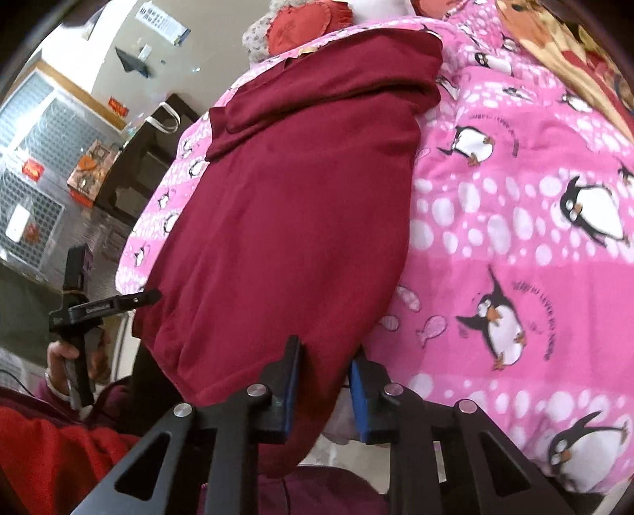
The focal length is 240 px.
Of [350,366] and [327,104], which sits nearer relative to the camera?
[350,366]

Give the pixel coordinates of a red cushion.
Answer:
[305,23]

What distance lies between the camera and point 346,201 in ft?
0.522

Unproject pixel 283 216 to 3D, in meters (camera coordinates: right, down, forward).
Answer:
(-0.028, -0.052, 0.188)

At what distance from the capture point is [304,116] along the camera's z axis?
0.819 feet

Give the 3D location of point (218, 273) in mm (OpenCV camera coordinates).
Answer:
(-86, -6, 196)

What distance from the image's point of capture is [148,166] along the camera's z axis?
186.7cm

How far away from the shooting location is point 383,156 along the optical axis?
0.163 metres

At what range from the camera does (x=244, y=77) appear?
42.4 centimetres

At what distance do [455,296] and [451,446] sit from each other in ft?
0.278

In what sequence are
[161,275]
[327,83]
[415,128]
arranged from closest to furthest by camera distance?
1. [415,128]
2. [327,83]
3. [161,275]

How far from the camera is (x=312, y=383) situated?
11.1 cm

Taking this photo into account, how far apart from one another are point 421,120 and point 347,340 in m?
0.209

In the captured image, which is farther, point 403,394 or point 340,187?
point 340,187

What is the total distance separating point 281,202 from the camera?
197 millimetres

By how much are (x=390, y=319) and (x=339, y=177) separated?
0.109 metres

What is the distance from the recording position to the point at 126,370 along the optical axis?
145.8 centimetres

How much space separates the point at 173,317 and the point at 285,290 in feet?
0.494
